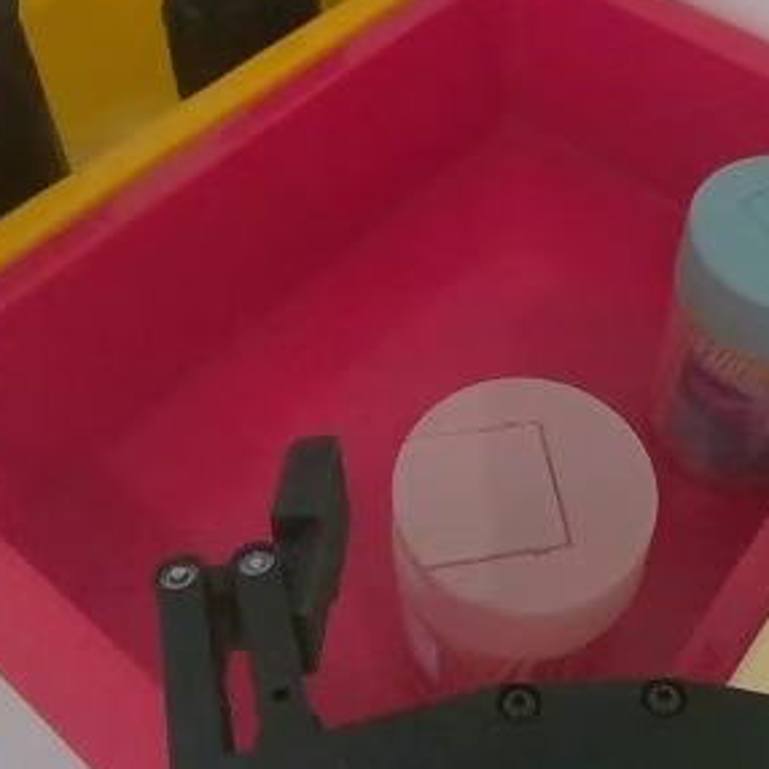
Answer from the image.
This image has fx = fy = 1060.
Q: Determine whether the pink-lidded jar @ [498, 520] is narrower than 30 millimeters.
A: Nope.
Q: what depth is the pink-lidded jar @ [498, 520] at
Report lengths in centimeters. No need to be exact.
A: Roughly 19 centimeters from the viewpoint.
